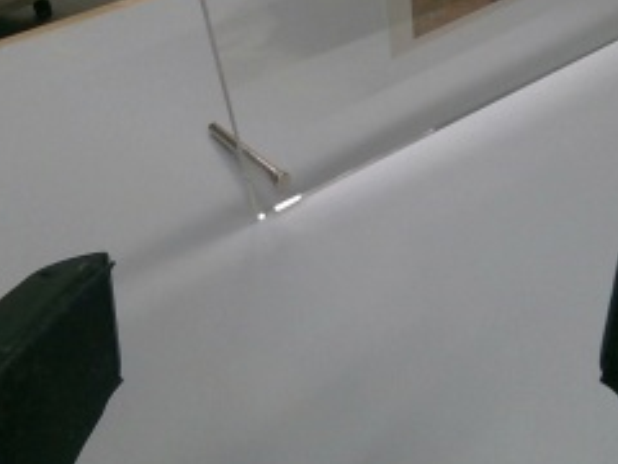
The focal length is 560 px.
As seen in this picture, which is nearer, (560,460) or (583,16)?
(560,460)

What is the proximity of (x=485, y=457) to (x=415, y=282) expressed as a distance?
71 millimetres

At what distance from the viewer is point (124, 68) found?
0.339m

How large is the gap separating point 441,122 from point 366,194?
0.068 m

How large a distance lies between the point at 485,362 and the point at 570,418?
31 millimetres

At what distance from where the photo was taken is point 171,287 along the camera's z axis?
8.75 inches

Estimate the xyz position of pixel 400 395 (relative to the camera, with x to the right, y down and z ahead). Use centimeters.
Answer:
(3.1, 5.5, 18.7)

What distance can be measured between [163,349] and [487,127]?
0.193 metres

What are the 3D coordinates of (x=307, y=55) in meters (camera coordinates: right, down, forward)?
(-0.001, -0.106, 0.339)

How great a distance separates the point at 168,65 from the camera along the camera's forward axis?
0.338 metres

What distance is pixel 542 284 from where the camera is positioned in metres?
0.217

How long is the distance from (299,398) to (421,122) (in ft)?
0.540

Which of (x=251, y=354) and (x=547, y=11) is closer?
(x=251, y=354)

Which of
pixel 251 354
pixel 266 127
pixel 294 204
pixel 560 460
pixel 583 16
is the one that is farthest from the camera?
pixel 583 16

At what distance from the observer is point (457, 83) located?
314 millimetres

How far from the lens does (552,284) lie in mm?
216

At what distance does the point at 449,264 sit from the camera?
0.226 m

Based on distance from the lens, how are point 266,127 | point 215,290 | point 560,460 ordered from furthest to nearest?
point 266,127
point 215,290
point 560,460

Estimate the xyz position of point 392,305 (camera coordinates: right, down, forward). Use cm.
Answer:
(3.2, 2.8, 21.2)

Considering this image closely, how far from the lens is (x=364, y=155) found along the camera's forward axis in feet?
0.899

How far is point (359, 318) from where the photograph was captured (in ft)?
0.684

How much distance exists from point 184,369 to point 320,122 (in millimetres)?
153

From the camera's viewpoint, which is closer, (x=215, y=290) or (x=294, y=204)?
(x=215, y=290)
